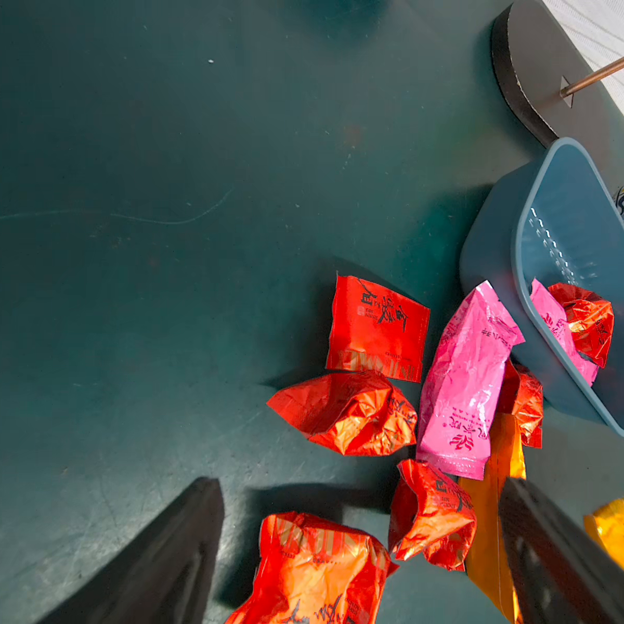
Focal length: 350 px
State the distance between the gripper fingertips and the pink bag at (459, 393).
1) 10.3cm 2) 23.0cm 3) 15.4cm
3)
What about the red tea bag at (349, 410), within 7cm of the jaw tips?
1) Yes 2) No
2)
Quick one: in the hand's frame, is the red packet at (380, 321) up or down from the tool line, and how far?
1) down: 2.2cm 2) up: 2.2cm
1)
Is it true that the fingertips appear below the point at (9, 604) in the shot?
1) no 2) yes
1)
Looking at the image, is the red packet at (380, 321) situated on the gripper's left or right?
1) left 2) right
2)
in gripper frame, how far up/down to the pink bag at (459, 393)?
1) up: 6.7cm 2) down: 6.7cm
2)
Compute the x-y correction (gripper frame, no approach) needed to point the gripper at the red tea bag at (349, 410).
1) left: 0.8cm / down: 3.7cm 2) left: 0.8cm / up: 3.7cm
1)
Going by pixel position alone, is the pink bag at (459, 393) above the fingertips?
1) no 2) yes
2)
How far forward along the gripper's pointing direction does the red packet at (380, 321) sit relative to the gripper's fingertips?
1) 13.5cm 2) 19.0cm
1)
